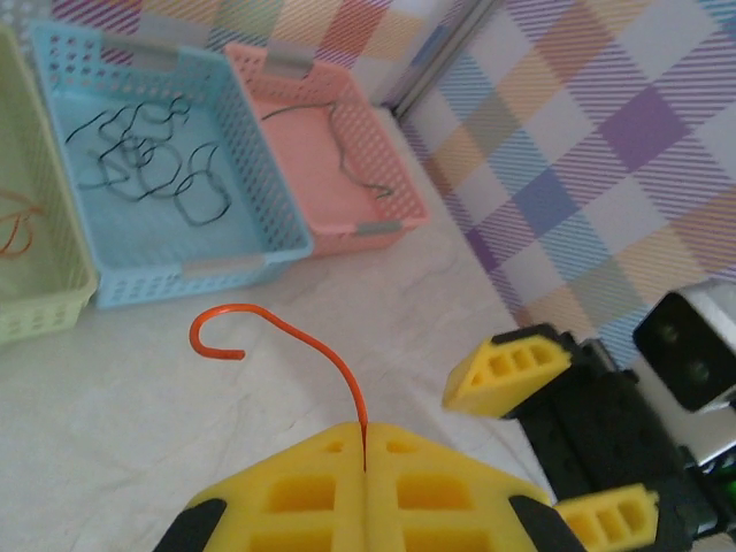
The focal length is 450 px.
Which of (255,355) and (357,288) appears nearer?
(255,355)

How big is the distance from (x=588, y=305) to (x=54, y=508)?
73.0cm

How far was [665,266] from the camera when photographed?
64.3 centimetres

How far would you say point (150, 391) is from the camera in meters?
0.400

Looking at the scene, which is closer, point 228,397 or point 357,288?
point 228,397

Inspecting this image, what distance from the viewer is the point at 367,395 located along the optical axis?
1.713ft

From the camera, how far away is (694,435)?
20.6 centimetres

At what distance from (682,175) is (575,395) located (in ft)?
1.767

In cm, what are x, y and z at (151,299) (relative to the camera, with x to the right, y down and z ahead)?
(-20.2, 2.1, 43.2)

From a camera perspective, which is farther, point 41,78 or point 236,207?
point 236,207

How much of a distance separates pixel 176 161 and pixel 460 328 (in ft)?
1.458

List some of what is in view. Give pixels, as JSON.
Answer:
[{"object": "cable", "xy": [311, 339]}]

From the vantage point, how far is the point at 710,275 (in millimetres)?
608

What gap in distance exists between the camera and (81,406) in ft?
1.201

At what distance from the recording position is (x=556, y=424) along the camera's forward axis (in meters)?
0.242

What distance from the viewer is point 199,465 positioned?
392 mm

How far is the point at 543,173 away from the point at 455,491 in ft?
2.521

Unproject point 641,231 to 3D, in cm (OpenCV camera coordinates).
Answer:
(41.2, -6.8, 66.0)
